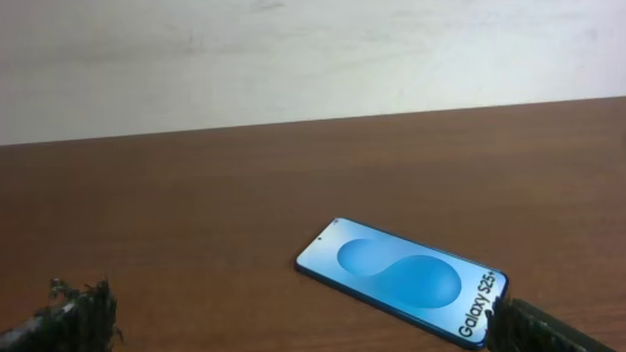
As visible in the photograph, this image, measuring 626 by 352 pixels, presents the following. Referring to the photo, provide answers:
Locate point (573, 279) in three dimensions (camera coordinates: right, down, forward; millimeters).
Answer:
(205, 82, 320)

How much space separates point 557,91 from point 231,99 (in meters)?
0.491

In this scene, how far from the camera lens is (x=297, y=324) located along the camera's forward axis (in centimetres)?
30.5

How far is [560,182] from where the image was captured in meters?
0.439

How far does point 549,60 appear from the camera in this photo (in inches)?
23.18

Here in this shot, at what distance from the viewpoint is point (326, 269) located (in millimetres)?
342

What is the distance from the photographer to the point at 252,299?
330 millimetres

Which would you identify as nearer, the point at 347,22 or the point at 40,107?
the point at 347,22

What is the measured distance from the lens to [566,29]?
566 millimetres

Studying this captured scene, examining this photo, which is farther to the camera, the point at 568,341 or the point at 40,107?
the point at 40,107

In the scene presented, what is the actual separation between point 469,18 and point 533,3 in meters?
0.086

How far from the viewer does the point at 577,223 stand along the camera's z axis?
380 millimetres

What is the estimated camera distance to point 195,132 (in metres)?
0.628

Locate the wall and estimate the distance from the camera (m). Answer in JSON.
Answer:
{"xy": [285, 34], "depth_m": 0.567}

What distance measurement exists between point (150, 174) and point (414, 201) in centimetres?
33.4

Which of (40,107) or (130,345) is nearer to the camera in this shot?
(130,345)

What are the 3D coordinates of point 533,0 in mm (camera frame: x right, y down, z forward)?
(298, -237, 546)

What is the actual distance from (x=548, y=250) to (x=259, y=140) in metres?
0.385
